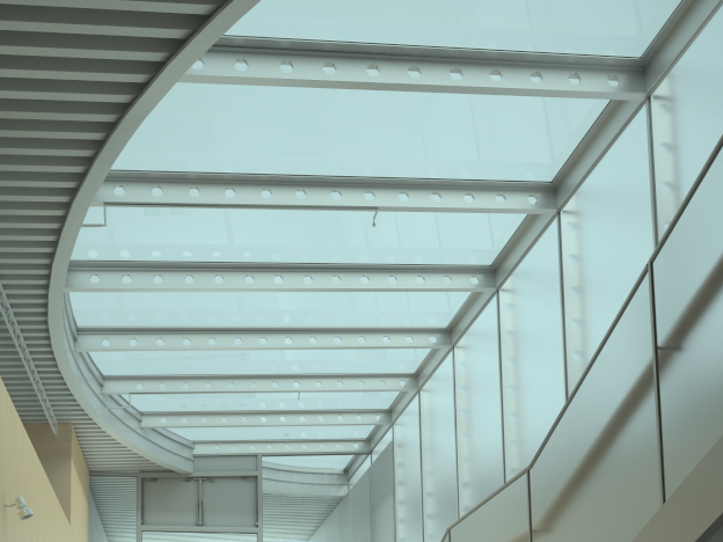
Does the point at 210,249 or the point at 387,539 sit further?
the point at 387,539

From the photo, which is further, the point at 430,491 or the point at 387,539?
the point at 387,539

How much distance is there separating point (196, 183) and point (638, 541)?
19.8 ft

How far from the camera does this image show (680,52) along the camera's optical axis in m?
7.67

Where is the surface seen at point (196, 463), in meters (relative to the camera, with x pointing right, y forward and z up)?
(-2.79, 16.57, -3.07)

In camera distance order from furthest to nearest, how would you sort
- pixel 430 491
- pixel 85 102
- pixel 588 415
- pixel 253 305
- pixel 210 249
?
pixel 430 491, pixel 253 305, pixel 210 249, pixel 85 102, pixel 588 415

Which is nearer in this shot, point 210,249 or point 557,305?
point 557,305

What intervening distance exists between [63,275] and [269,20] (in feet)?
10.4

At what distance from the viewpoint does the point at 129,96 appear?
706 centimetres

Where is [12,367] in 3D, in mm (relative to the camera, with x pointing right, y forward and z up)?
(-3899, 11393, -1037)

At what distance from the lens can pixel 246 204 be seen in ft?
29.6

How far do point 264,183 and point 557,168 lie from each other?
2.55 metres

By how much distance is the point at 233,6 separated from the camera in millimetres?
6336

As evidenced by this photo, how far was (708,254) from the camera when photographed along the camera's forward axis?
3700 mm

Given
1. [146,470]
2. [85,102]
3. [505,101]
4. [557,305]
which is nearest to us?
[85,102]

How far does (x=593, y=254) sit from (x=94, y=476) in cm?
1032

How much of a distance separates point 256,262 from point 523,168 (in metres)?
2.85

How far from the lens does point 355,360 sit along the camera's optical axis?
13538 mm

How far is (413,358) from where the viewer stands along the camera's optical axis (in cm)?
1363

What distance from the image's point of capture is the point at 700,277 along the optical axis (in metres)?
3.73

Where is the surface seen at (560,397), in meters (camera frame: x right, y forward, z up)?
(1.79, 9.02, -1.08)

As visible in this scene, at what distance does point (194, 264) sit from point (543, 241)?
344 centimetres

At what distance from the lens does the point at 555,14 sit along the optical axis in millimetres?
7560
